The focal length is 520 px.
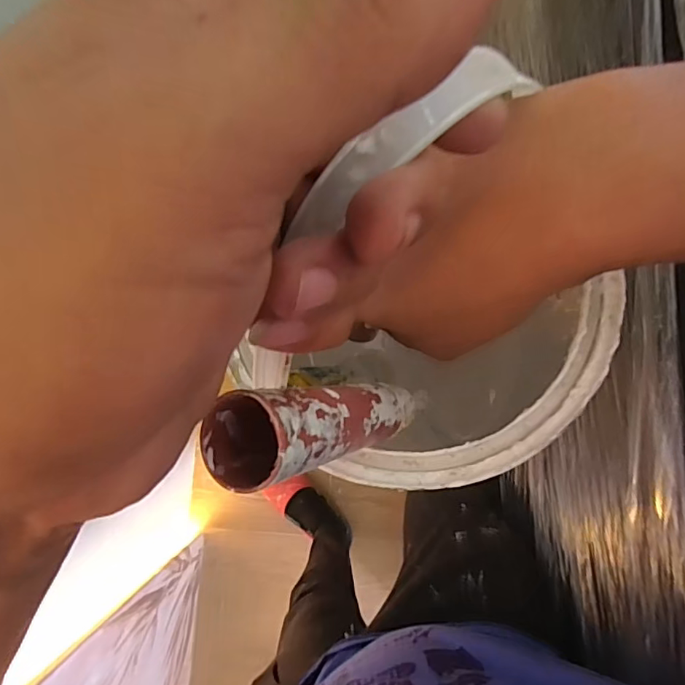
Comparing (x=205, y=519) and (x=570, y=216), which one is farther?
(x=205, y=519)

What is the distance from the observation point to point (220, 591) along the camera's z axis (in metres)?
1.403

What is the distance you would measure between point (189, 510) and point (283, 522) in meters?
0.255

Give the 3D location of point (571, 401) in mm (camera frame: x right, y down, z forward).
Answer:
(87, 22, 198)

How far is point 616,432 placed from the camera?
46.4 centimetres

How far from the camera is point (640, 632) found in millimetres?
425

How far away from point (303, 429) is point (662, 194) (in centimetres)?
11.0

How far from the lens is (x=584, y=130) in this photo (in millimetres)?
140

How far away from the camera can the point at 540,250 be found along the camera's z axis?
14.9 centimetres

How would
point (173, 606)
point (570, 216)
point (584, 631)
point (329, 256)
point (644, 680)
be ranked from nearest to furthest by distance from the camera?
point (329, 256) → point (570, 216) → point (644, 680) → point (584, 631) → point (173, 606)

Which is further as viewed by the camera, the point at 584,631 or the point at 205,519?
the point at 205,519

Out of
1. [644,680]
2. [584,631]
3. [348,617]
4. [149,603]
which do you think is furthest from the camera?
[149,603]

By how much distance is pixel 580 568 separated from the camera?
1.795ft

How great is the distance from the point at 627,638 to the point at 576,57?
0.563 meters

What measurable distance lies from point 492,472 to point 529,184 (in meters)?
0.106

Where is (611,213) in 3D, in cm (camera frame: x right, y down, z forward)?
(7.1, -3.4, 13.8)

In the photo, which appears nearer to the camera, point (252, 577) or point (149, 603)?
point (149, 603)

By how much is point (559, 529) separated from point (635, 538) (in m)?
0.167

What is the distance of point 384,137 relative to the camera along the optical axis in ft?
0.378

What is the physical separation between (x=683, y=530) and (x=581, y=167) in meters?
0.345

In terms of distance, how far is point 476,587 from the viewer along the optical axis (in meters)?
0.603

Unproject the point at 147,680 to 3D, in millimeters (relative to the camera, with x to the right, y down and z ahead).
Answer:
(-391, 677, 1049)

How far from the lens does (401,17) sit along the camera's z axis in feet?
0.222
